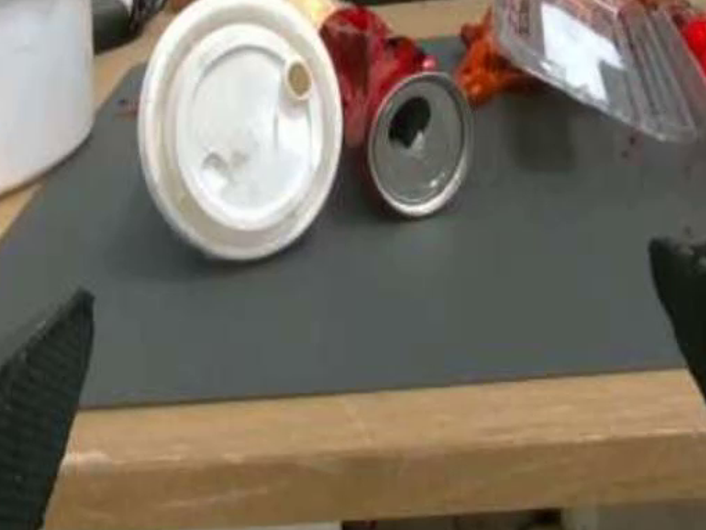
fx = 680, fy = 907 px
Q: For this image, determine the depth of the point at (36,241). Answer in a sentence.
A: In camera coordinates, the point at (36,241) has a depth of 13.1 inches.
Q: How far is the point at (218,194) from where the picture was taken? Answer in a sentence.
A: The point at (218,194) appears at a camera distance of 11.0 inches.
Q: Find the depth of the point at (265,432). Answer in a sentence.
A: Along the camera's viewing axis, the point at (265,432) is 8.6 inches out.
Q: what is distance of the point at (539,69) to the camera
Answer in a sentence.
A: Relative to the camera, the point at (539,69) sits at a depth of 12.7 inches.
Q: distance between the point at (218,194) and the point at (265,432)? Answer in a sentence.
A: The point at (218,194) and the point at (265,432) sit about 3.7 inches from each other.
